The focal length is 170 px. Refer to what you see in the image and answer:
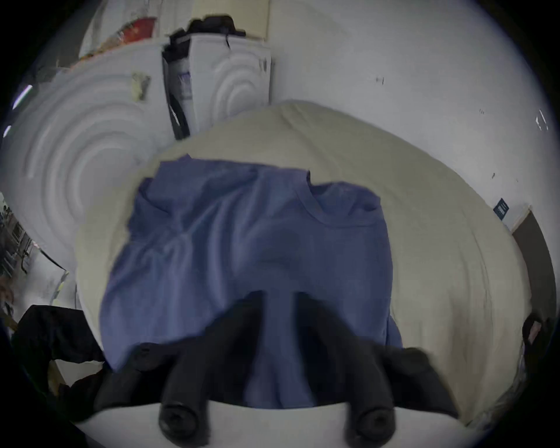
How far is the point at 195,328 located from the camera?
0.369 feet

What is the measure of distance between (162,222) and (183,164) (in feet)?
0.390

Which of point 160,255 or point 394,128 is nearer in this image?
point 160,255

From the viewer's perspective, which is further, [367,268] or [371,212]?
[371,212]

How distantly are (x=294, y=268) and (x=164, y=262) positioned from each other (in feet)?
0.455

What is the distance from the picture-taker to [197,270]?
0.147m

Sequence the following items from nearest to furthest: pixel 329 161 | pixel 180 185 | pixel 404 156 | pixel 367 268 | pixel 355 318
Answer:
pixel 355 318 → pixel 367 268 → pixel 180 185 → pixel 329 161 → pixel 404 156

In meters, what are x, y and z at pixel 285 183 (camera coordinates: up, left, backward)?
(0.057, -0.006, -0.224)

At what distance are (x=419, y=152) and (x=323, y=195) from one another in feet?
2.594

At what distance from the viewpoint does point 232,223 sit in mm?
190

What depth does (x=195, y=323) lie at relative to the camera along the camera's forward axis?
4.53 inches

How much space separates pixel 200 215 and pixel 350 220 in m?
0.192

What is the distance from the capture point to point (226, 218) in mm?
192

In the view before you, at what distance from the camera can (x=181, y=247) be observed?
15.8 centimetres

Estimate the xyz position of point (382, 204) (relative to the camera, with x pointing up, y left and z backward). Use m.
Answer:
(0.034, -0.173, -0.247)

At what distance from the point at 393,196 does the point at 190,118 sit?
662mm

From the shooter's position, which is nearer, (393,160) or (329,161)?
(329,161)

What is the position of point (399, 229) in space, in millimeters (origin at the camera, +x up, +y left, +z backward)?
(-7, -186, -217)

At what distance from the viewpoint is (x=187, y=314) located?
119 mm

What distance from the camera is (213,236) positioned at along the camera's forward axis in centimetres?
17.4

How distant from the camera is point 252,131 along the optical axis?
0.383m

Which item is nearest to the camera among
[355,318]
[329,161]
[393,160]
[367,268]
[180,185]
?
[355,318]

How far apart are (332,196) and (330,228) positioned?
4.8 cm
